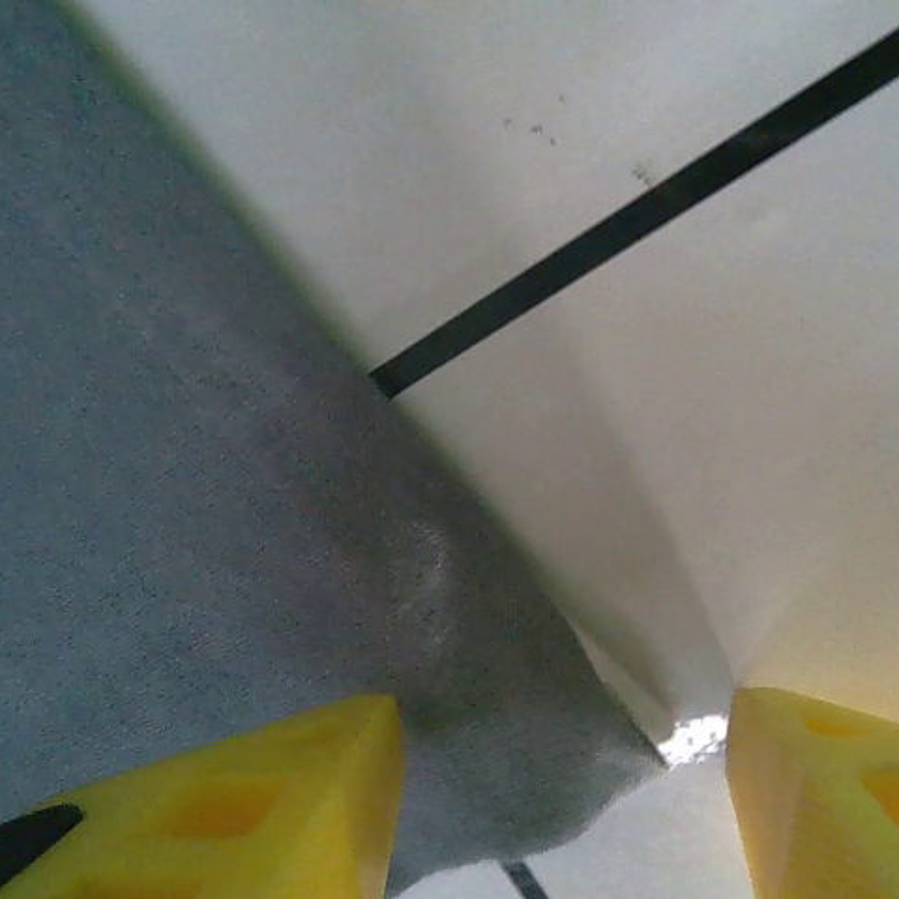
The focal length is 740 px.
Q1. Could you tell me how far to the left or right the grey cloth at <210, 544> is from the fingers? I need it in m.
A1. left 0.042 m

